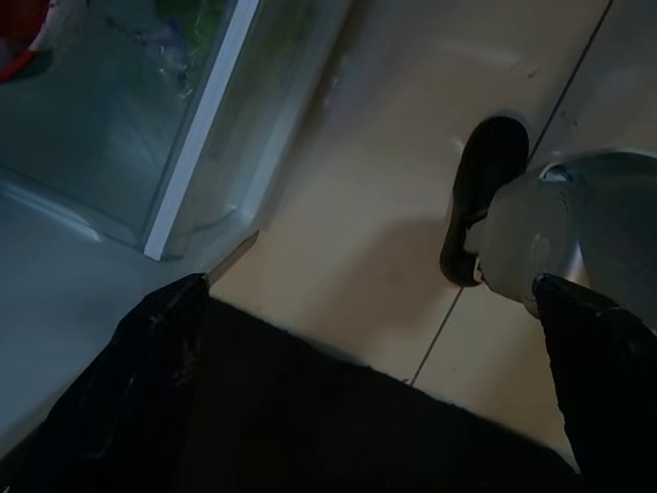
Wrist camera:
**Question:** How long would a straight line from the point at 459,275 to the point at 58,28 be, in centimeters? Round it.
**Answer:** Around 46 centimeters.

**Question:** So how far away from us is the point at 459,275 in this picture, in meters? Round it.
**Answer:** About 0.57 meters from the camera.

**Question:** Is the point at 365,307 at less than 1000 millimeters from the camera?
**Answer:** yep

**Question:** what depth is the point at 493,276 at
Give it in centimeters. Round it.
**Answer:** It's 39 centimeters away.

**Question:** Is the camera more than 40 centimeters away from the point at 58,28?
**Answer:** nope

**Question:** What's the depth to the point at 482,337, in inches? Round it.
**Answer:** 24 inches from the camera.

